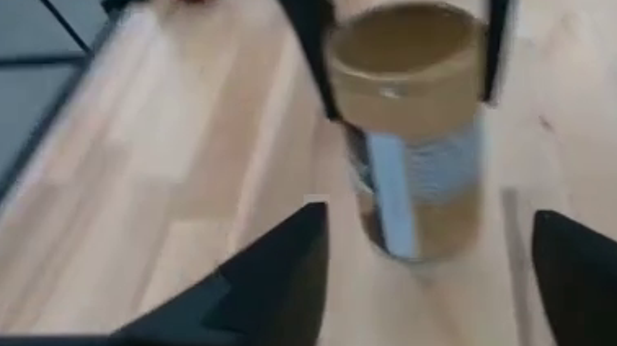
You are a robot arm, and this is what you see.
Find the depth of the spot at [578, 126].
Roughly 0.355m.
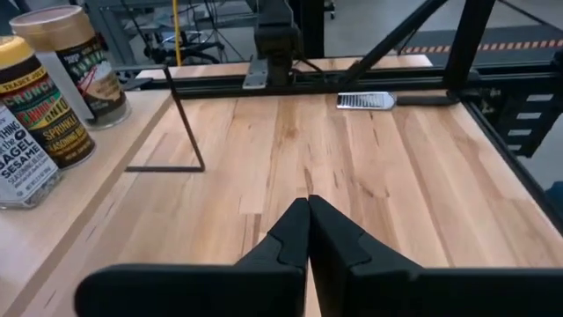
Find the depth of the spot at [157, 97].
Roughly 0.365m.
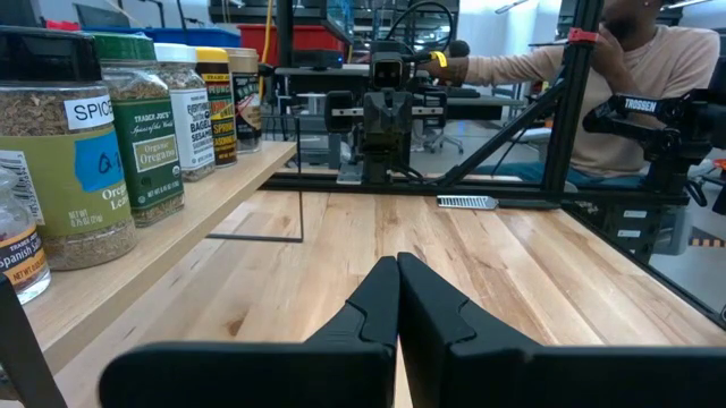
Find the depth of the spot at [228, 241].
Roughly 0.537m.
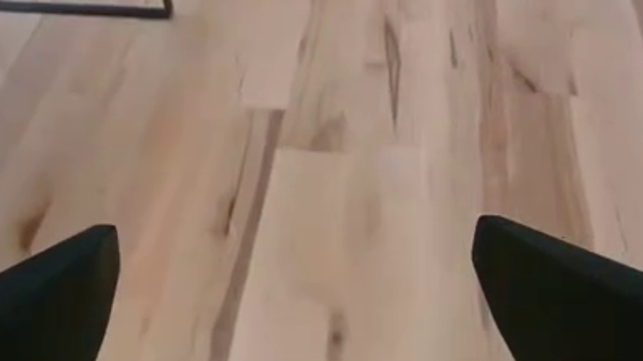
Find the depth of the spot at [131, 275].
Roughly 0.289m.
